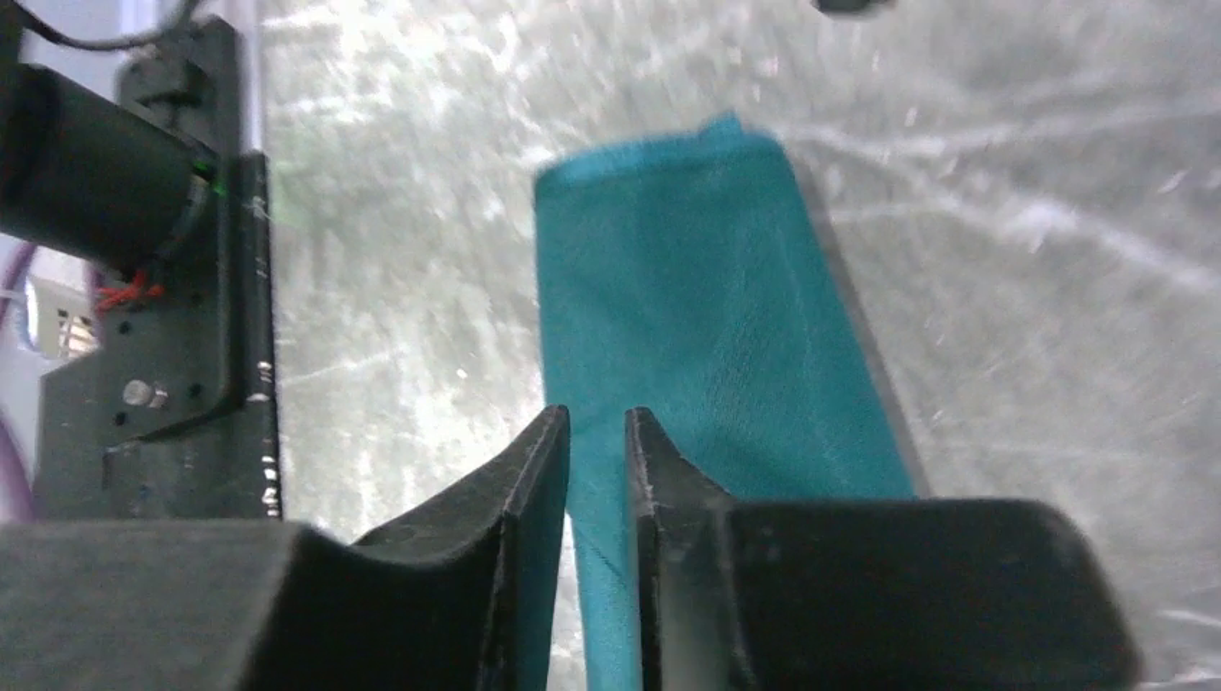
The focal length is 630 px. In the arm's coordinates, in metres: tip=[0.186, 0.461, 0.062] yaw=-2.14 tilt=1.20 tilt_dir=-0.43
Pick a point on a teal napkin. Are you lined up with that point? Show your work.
Teal napkin: at (697, 330)
Going straight down, the gripper lands at: (652, 446)
Error right in the picture: about 0.021 m
Error up in the picture: about 0.027 m
Picture right, in the arm's axes = (cos(yaw), sin(yaw)) = (cos(-2.14), sin(-2.14)) = (-0.539, -0.842)
Picture up, in the arm's axes = (-sin(yaw), cos(yaw)) = (0.842, -0.539)
Move = error right * picture right + error up * picture up = 0.021 * (-0.539, -0.842) + 0.027 * (0.842, -0.539) = (0.011, -0.032) m
Target = tip + move = (0.186, 0.461) + (0.011, -0.032) = (0.197, 0.429) m
Length of the move = sqrt(0.011^2 + (-0.032)^2) = 0.034 m
Lined up (within 0.02 m)? 0.034 >= 0.02, so no
